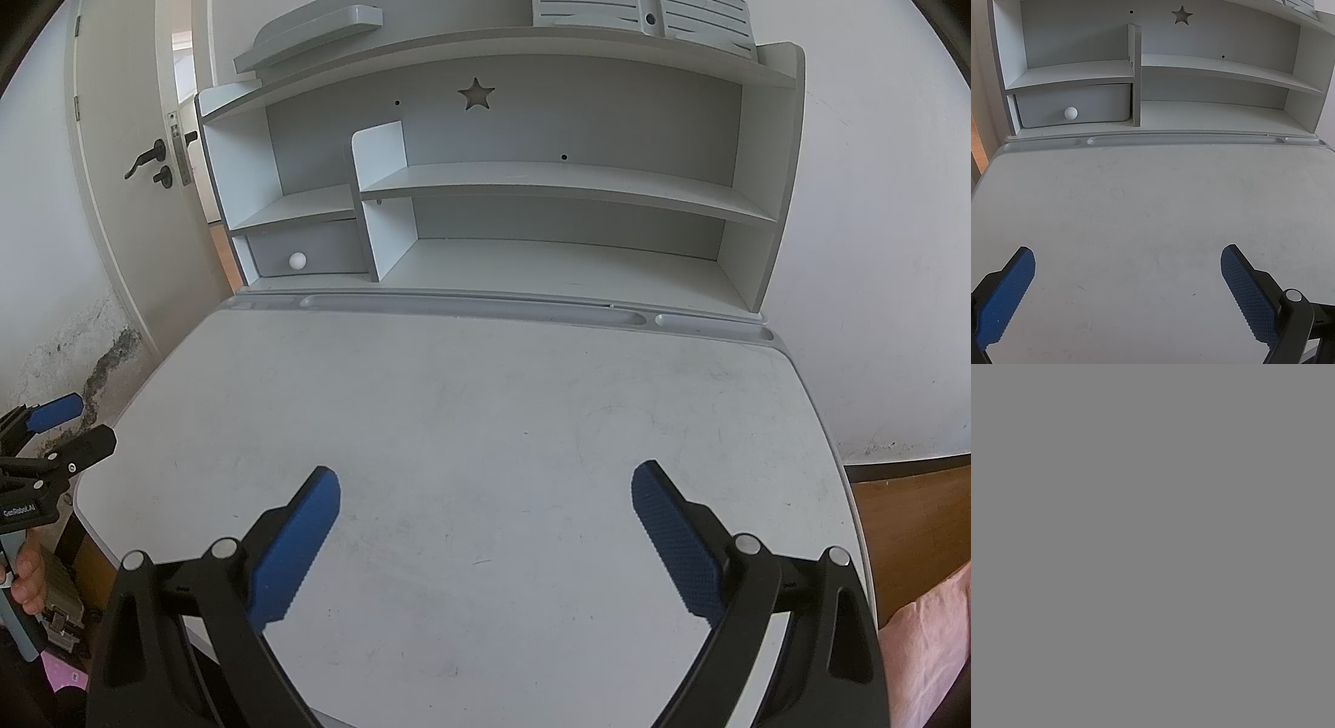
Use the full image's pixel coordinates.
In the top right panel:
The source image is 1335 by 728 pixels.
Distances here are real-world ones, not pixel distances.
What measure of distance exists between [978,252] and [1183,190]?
281 millimetres

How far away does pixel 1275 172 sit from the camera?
37.8cm

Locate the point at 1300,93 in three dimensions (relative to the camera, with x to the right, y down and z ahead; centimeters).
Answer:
(44.0, -25.4, 54.9)

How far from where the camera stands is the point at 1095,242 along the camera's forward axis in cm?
25.0

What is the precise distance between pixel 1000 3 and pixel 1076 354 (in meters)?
0.531

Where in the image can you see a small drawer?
(1073,111)

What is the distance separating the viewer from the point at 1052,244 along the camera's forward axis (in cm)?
24.0

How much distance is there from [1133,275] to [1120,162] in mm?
191

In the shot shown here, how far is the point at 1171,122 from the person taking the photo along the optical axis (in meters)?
0.483

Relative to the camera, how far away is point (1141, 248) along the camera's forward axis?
0.817 ft

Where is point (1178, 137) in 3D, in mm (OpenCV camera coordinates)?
(49, -83, 436)

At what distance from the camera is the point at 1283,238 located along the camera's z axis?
270 mm

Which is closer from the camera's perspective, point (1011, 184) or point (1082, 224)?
point (1082, 224)

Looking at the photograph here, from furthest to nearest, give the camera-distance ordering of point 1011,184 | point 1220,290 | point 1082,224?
point 1011,184
point 1082,224
point 1220,290

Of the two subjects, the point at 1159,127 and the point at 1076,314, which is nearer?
the point at 1076,314

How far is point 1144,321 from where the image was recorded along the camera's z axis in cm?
18.8

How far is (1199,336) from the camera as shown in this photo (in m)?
0.179

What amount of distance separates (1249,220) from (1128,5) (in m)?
0.487
